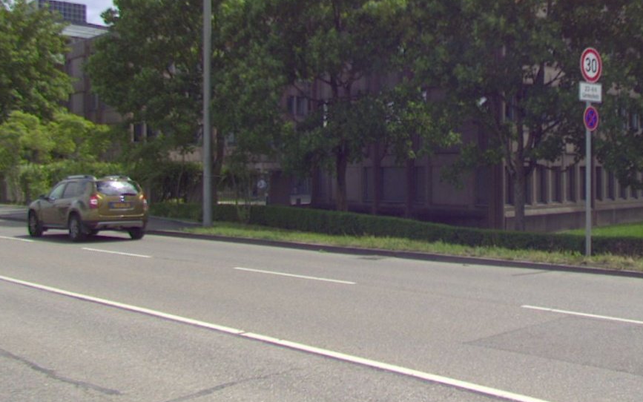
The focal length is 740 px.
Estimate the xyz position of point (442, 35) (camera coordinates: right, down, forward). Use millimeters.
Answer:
(3917, -5208, 23437)

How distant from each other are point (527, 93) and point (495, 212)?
1132cm

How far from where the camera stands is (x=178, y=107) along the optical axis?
95.3ft

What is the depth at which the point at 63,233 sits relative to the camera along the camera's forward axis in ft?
68.1

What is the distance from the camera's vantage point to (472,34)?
22266mm

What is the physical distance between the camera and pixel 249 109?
23674 mm

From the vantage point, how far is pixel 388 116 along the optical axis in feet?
88.3

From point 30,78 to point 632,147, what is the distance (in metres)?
46.9

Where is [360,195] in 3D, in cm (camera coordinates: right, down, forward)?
(209, -28, 3797)

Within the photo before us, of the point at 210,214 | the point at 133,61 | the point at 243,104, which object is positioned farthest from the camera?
the point at 133,61

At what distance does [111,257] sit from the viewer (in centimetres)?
1580

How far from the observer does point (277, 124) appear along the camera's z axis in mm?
24740

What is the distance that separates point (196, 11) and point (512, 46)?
582 inches

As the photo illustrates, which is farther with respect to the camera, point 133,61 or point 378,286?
point 133,61

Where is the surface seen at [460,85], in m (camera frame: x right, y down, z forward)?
(3.64, -2.91, 18.82)

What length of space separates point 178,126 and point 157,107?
132cm

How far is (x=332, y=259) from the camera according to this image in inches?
593

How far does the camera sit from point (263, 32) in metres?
25.0

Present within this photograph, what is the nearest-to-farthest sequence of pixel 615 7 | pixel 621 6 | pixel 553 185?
pixel 621 6 < pixel 615 7 < pixel 553 185

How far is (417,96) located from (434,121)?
4.95ft

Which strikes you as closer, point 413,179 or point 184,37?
point 184,37

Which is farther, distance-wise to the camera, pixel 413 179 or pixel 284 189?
pixel 284 189

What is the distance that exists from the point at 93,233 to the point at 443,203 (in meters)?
18.1
